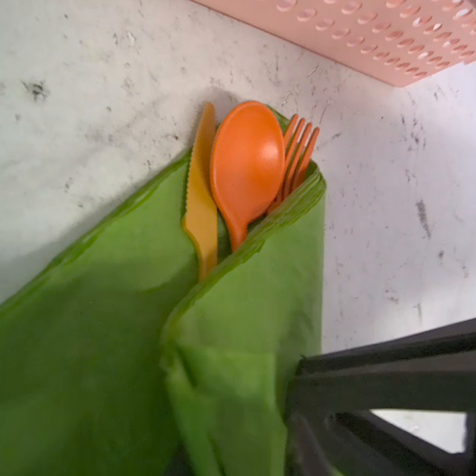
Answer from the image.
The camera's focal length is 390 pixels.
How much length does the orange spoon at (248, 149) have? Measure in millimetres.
46 mm.
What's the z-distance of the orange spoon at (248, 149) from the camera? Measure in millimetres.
153 mm.
